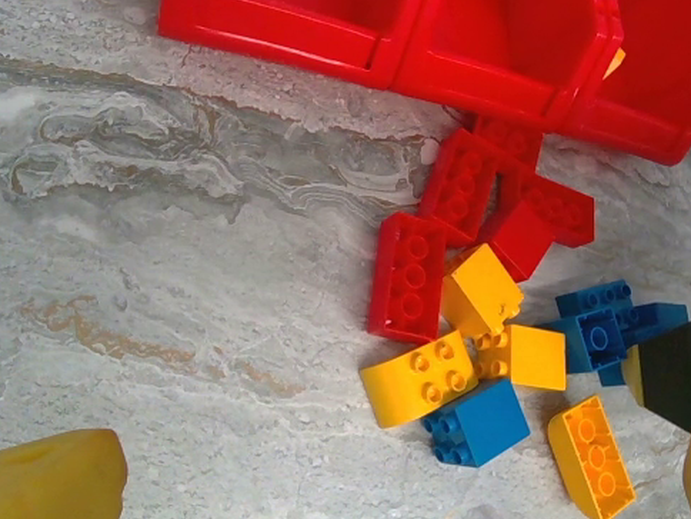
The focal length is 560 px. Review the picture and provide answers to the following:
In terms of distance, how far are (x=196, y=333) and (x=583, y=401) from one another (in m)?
0.218

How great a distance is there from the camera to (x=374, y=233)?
31.4 cm

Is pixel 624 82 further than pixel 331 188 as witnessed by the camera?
Yes

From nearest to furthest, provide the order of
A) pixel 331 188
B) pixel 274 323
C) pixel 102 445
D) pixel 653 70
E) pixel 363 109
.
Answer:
pixel 102 445 → pixel 274 323 → pixel 331 188 → pixel 363 109 → pixel 653 70

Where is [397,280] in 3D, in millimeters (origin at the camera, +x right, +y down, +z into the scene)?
(28, 11, 292)

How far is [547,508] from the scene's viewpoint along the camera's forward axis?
1.034 feet

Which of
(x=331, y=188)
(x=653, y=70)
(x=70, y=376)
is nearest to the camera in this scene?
(x=70, y=376)

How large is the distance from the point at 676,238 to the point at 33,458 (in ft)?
1.498

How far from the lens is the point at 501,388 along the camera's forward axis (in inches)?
11.23

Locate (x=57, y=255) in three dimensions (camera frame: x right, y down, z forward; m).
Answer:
(-0.123, -0.002, 0.250)

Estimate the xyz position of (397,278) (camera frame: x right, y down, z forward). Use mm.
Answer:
(28, 10, 292)

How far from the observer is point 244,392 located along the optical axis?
266 mm

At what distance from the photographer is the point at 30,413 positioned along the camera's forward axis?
0.764 ft

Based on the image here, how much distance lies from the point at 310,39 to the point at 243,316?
0.141m

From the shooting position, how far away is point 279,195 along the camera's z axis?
0.973 ft

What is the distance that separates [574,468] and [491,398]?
7.9cm

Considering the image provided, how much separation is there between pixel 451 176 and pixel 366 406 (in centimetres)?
13.8

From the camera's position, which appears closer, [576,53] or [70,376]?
[70,376]

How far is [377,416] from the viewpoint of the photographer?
0.285 m

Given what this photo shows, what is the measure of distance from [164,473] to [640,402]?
9.76 inches

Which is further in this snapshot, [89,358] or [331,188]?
[331,188]

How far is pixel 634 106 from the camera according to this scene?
16.57 inches

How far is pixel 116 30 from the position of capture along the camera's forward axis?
283mm
